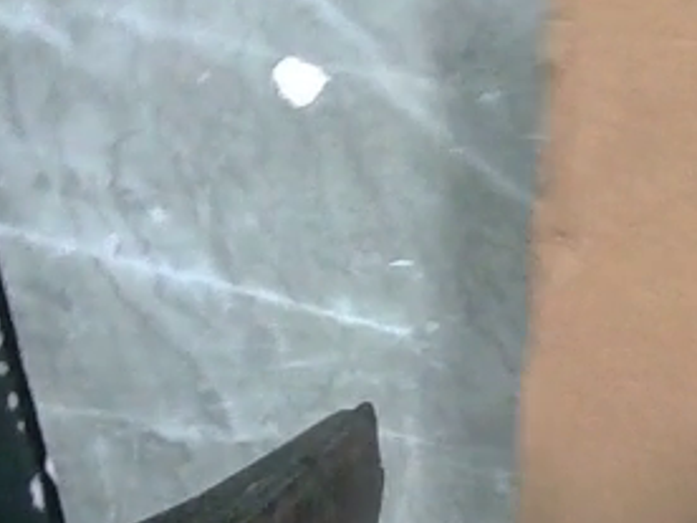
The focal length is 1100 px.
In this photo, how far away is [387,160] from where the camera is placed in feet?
0.797

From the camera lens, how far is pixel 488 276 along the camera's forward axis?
24.2 centimetres

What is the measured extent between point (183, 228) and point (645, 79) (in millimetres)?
122

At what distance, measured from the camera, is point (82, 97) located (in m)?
0.255

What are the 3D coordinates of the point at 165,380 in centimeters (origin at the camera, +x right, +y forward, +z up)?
(-3.9, 26.3, -2.7)

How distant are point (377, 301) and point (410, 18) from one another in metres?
0.061

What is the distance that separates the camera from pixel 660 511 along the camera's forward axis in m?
0.177

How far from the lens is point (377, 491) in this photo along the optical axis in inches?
5.95

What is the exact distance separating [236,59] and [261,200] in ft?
0.099

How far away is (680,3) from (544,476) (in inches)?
3.12

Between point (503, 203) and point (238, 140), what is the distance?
5.8 cm

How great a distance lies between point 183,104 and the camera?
0.823 feet

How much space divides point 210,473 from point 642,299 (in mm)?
128

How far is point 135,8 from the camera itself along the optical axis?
250mm

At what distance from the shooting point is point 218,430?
0.860 feet

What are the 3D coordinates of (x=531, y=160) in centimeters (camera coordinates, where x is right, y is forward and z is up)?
(3.9, 23.6, 2.2)

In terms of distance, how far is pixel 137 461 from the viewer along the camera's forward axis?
268mm

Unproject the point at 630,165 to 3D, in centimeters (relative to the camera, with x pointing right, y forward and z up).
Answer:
(4.4, 16.8, 1.5)
